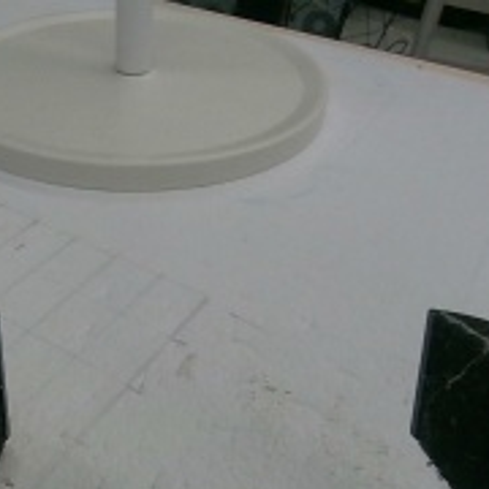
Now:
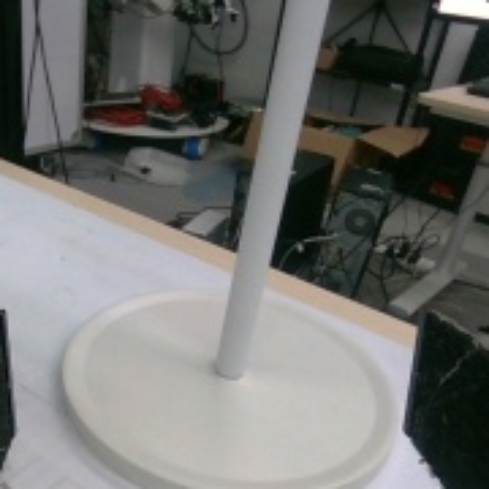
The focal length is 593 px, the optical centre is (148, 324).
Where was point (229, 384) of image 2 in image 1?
[132, 80]
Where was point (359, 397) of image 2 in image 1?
[284, 80]
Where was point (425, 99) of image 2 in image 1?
out of view
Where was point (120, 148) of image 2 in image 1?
out of view
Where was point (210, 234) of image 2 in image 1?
hidden
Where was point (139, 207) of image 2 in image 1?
hidden
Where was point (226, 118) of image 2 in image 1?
out of view
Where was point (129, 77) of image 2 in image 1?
out of view
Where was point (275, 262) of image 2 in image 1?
hidden
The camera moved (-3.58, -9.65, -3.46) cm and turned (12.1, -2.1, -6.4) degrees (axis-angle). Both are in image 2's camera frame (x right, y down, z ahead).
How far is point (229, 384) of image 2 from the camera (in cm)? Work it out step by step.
In image 1: (132, 80)
Lens distortion: small
With the camera's turn undone = (132, 80) rotated by (-12.1, 2.1, 6.4) degrees = (173, 217)
Disparity in y = 217 - 384 = -167 px
Pixels from centre = 217 - 324 = -107 px
Depth = (focal length * move down - pixels from centre * move ahead) / disparity = (593 * (-9.65) - (-107) * (-3.46)) / (-167) = (-5722.45 - 370.22) / (-167) = -6092.67 / (-167) = 36.5 cm
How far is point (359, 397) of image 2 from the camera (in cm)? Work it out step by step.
In image 1: (284, 80)
Lens distortion: small
With the camera's turn undone = (284, 80) rotated by (-12.1, 2.1, 6.4) degrees = (317, 231)
Disparity in y = 231 - 397 = -166 px
Pixels from centre = 231 - 324 = -93 px
Depth = (focal length * move down - pixels from centre * move ahead) / disparity = (593 * (-9.65) - (-93) * (-3.46)) / (-166) = (-5722.45 - 321.78) / (-166) = -6044.23 / (-166) = 36.4 cm
